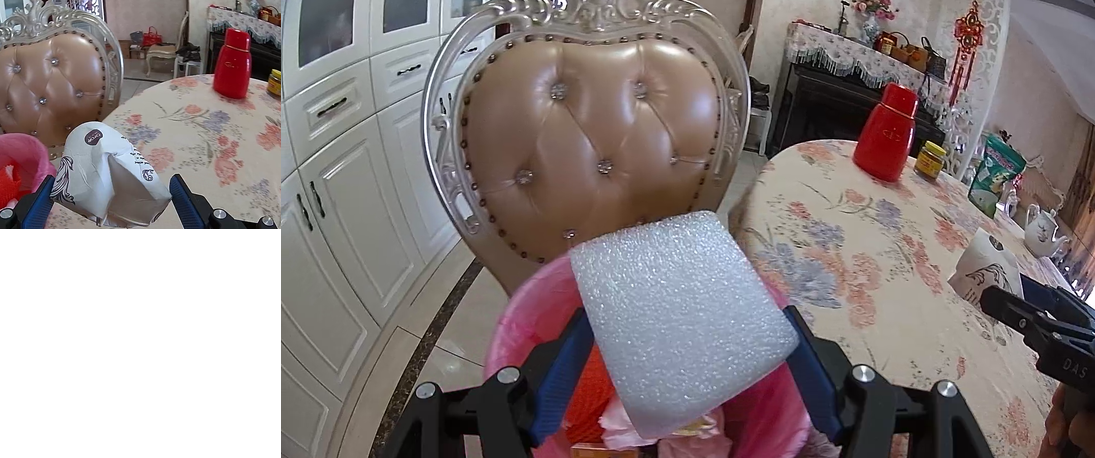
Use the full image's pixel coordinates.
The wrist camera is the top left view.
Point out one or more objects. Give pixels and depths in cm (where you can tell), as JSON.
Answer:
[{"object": "yellow-lidded jar", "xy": [277, 83]}, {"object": "bin", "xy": [31, 149], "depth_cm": 31.7}, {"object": "floral-cloth round table", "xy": [229, 158], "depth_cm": 33.5}, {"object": "red flask", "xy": [233, 65], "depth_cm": 53.1}, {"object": "crumpled white paper bag", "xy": [110, 175], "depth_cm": 9.2}]

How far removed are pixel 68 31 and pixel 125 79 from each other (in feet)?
7.918

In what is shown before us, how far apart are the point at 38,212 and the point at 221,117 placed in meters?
0.488

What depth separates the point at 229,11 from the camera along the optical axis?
1.819 metres

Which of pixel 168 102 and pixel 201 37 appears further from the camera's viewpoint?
pixel 201 37

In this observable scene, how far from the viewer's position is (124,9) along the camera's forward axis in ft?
11.658

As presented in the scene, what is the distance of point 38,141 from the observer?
0.951ft

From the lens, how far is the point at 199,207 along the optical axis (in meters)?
0.077

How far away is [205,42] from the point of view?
2.375m

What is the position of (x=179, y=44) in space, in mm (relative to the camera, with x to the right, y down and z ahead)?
(622, -1078, 2600)

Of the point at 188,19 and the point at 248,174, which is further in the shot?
the point at 188,19

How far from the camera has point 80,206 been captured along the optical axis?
81 mm

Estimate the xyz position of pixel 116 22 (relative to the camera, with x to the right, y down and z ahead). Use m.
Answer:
(-0.484, -2.127, 3.747)

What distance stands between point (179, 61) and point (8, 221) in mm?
2553

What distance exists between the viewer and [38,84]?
1.557 feet

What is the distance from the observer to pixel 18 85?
454 mm

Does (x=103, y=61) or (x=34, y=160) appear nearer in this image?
(x=34, y=160)

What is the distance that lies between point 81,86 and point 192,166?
399mm
